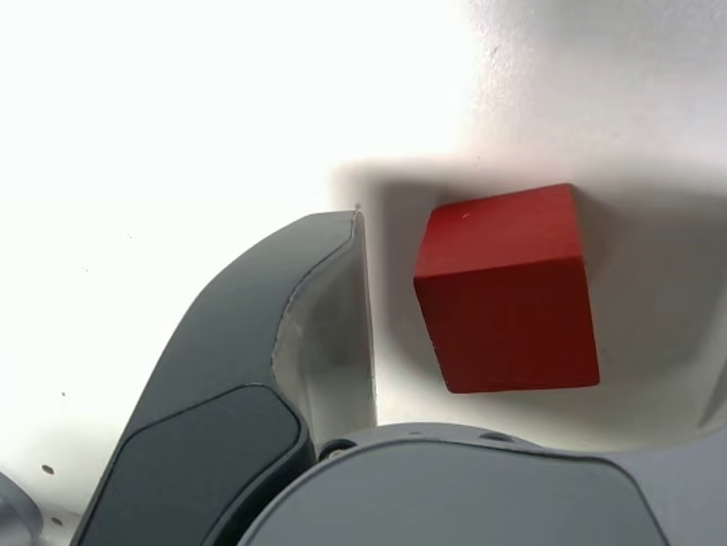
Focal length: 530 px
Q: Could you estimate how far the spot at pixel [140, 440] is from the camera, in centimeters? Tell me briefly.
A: Estimated at 7.0 centimetres.
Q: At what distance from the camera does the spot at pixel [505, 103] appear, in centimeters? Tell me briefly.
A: Maybe 14.0 centimetres.
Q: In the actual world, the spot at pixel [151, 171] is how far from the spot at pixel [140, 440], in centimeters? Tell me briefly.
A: Approximately 13.4 centimetres.
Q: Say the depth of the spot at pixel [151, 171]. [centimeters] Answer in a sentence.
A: That's 18.2 centimetres.
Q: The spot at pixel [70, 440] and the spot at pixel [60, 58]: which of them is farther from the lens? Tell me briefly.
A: the spot at pixel [70, 440]
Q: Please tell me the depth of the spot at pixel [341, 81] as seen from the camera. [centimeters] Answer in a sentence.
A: The spot at pixel [341, 81] sits about 14.8 centimetres away.
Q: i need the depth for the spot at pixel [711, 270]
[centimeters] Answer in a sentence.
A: The depth is 15.1 centimetres.
